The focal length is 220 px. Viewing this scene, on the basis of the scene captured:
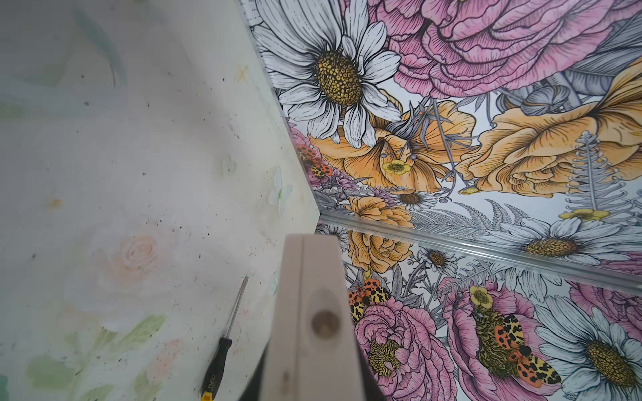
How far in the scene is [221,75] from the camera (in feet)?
1.02

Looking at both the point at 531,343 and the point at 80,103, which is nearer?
the point at 80,103

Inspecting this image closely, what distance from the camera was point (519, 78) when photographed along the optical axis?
12.51 inches

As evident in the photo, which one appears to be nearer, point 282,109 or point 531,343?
point 282,109

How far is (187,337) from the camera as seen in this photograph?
12.77 inches

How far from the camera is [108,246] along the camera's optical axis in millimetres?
215

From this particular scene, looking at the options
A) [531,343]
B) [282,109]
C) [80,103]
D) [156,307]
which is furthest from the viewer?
[531,343]

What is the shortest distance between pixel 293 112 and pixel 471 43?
1.086 feet

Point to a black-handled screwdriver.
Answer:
[222, 354]

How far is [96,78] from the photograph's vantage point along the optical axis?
0.618 feet

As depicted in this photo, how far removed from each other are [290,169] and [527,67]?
441mm

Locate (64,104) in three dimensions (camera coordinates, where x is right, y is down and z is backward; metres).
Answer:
(-0.191, -0.063, -0.173)

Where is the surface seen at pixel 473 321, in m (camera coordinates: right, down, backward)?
(0.479, 0.359, -0.669)

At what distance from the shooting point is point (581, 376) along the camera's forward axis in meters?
0.57

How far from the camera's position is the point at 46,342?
0.18 meters

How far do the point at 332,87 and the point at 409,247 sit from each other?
0.62 metres

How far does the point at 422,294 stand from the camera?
2.400 ft

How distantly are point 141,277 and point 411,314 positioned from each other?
73.6 cm
